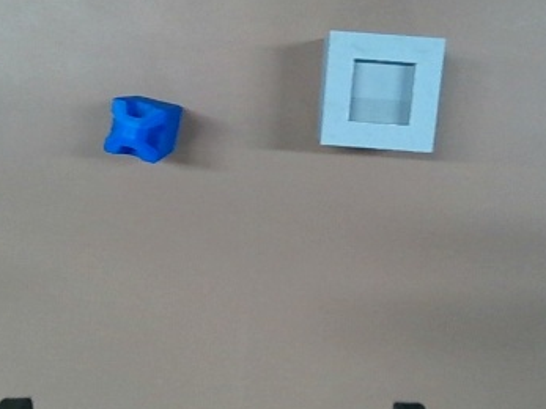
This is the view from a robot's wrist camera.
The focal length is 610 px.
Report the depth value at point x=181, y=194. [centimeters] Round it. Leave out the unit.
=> 57
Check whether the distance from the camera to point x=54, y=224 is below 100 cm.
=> yes
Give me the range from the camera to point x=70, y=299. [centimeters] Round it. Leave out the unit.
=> 59
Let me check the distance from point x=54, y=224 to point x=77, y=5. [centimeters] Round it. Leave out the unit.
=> 21
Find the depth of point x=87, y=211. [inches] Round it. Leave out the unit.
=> 23
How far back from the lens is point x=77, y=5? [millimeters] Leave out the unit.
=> 544
